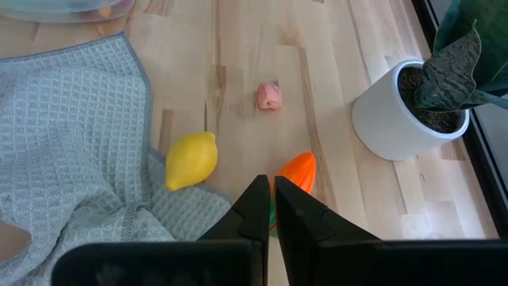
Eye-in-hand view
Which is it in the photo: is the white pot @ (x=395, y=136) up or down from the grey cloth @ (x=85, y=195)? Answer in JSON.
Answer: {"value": "up"}
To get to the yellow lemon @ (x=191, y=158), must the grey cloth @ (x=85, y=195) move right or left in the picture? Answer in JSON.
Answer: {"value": "right"}
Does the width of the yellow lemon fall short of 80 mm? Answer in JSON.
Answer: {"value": true}
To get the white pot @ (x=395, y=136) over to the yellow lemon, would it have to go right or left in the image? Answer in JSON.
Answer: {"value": "left"}
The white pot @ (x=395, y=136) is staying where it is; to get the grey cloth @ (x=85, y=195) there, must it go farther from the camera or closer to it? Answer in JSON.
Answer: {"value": "farther"}
